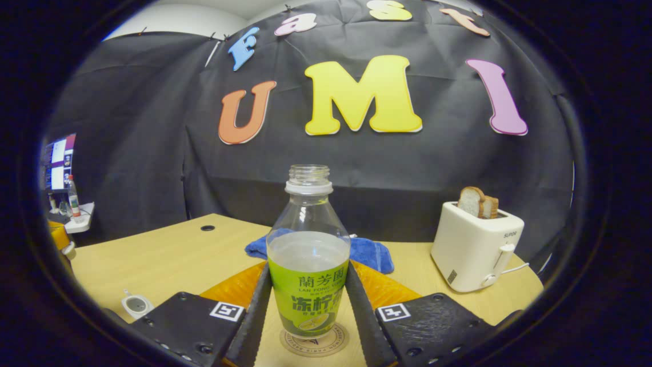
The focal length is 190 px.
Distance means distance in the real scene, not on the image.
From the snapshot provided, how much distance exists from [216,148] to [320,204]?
838mm

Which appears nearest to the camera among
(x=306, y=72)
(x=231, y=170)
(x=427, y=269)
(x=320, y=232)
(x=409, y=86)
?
(x=320, y=232)

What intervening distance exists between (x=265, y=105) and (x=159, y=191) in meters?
0.81

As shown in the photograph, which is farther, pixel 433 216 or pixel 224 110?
pixel 224 110

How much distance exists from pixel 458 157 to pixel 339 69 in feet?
1.63

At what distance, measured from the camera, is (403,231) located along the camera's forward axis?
0.49m

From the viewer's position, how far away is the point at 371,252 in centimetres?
41.4

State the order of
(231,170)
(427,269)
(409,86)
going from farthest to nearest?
(231,170) > (409,86) > (427,269)

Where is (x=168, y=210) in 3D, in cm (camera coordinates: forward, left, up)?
(76.1, 90.4, -18.3)

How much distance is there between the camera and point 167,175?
30.17 inches

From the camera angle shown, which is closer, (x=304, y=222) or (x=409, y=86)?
(x=304, y=222)

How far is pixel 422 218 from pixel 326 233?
450mm

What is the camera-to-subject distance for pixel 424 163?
0.44m

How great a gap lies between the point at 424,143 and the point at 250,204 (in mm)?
648

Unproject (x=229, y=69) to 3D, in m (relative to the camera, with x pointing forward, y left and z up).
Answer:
(0.770, 0.555, 0.770)

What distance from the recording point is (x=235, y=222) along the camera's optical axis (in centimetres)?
65.4

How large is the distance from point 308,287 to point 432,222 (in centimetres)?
47.8

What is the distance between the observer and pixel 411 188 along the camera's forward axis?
45.8 cm

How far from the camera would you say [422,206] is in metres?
0.45

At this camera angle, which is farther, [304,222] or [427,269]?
[427,269]

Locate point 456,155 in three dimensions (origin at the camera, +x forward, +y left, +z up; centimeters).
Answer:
(39.6, -35.3, 8.3)

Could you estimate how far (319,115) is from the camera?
55.5cm

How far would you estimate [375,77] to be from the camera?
0.48m
